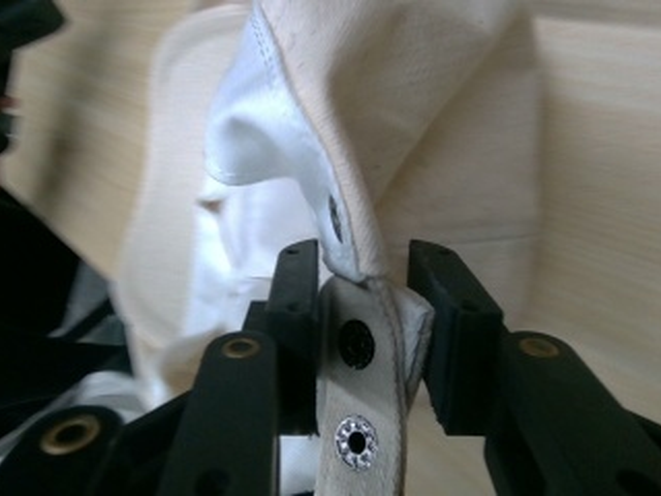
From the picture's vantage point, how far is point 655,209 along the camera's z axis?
0.15 metres

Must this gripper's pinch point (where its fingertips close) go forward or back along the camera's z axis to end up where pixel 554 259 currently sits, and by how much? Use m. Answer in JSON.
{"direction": "forward", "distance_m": 0.052}

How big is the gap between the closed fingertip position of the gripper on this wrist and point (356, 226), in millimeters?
32

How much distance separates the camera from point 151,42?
319 millimetres

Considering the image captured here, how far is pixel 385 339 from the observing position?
0.08 metres

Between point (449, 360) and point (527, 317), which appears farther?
point (527, 317)

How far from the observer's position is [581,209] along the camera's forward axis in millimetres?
159

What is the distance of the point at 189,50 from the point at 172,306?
0.546 feet

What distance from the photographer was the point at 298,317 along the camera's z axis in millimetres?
77

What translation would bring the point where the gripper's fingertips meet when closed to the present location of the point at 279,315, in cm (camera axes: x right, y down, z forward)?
(-1.6, 0.3, -3.6)

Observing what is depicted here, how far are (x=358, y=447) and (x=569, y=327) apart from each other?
0.11 m

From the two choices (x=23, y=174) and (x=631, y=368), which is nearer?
(x=631, y=368)

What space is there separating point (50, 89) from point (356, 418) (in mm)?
463

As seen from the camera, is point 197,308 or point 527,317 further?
point 197,308

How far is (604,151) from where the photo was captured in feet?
0.51

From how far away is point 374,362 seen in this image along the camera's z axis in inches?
3.20

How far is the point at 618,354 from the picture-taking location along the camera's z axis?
15.2 cm

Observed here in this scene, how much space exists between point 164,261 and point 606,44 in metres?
0.27

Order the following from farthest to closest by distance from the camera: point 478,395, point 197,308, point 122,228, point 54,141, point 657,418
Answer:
1. point 54,141
2. point 122,228
3. point 197,308
4. point 657,418
5. point 478,395

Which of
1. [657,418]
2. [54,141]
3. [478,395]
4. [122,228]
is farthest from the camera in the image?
[54,141]

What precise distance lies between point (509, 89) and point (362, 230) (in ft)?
0.36

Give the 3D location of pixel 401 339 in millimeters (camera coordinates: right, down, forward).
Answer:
(13, 17, 82)

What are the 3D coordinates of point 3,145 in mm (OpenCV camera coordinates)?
(-256, -80, 344)

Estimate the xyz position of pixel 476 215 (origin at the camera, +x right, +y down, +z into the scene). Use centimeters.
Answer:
(5.2, -1.2, 16.2)

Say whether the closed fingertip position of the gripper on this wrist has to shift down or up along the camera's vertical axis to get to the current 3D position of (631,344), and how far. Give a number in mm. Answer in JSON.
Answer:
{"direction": "down", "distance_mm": 24}

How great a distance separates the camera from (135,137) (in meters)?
0.33

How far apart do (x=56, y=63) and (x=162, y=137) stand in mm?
200
